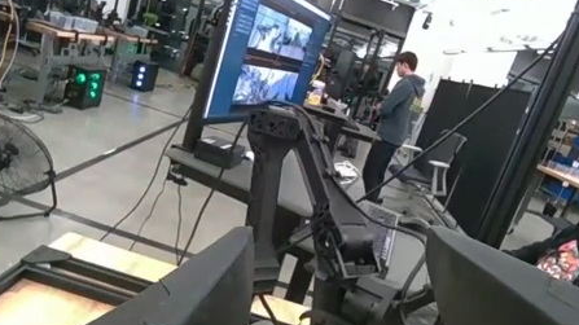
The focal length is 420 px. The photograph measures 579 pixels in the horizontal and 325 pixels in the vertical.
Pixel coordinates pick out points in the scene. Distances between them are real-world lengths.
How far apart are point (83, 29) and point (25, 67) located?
0.824 meters

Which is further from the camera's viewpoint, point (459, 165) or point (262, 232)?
point (459, 165)

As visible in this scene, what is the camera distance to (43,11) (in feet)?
14.365

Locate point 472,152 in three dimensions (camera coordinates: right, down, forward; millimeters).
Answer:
(2043, -116, 4644)

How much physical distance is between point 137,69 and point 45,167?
3.841m

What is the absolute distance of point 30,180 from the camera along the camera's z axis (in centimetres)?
241.8

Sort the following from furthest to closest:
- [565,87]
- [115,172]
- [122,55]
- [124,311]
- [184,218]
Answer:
[122,55], [115,172], [184,218], [565,87], [124,311]

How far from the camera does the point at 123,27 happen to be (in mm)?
5571

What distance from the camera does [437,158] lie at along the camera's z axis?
472.8 cm

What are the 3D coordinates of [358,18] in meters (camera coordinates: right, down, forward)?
(0.922, -1.923, 5.606)

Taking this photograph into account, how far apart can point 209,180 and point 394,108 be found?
3041 mm

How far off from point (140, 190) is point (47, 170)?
3.075 ft

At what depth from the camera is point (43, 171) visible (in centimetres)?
241.2

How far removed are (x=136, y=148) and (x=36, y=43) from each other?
5.399 feet

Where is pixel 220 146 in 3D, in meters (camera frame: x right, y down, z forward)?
(-0.191, -0.043, 1.177)

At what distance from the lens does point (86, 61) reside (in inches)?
191.58

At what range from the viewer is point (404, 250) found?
118.6cm

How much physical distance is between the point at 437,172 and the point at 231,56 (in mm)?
3862

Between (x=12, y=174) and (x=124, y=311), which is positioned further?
(x=12, y=174)

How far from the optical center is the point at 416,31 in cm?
558.3

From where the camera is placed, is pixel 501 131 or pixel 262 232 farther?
pixel 501 131

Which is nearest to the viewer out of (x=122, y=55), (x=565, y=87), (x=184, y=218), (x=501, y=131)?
(x=565, y=87)

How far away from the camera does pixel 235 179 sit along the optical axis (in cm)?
113.8
